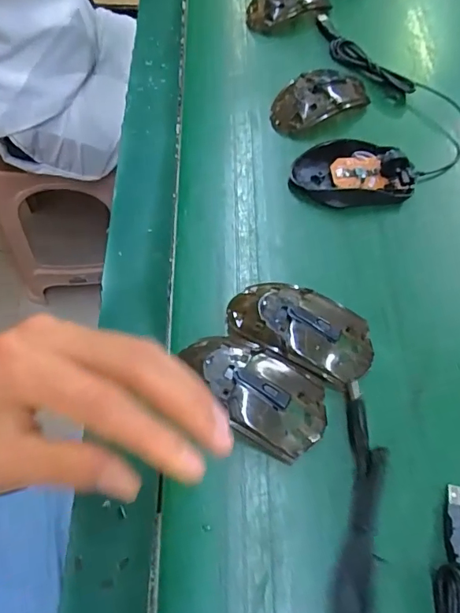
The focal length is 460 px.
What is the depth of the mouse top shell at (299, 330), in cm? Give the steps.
Edge pixels: (236, 294), (371, 367)
Real size ≈ 11.2 cm
Size in pixels = √((371 − 236)² + (367 − 294)²) = 153 px
Distance from the camera = focal length × real size / size in pixels = 460 × 11.2 / 153 = 33.7 cm
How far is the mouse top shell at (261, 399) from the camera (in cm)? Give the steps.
Edge pixels: (182, 350), (322, 437)
Real size ≈ 11.2 cm
Size in pixels = √((322 − 182)² + (437 − 350)²) = 165 px
Distance from the camera = focal length × real size / size in pixels = 460 × 11.2 / 165 = 31.2 cm
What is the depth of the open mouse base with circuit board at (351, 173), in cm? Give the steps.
Edge pixels: (290, 173), (416, 173)
Real size ≈ 11.4 cm
Size in pixels = 416 − 290 = 126 px
Distance from the camera = focal length × real size / size in pixels = 460 × 11.4 / 126 = 41.6 cm
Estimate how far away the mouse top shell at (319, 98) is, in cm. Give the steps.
Edge pixels: (270, 119), (362, 81)
Real size ≈ 9.8 cm
Size in pixels = √((362 − 270)² + (119 − 81)²) = 100 px
Distance from the camera = focal length × real size / size in pixels = 460 × 9.8 / 100 = 45.1 cm
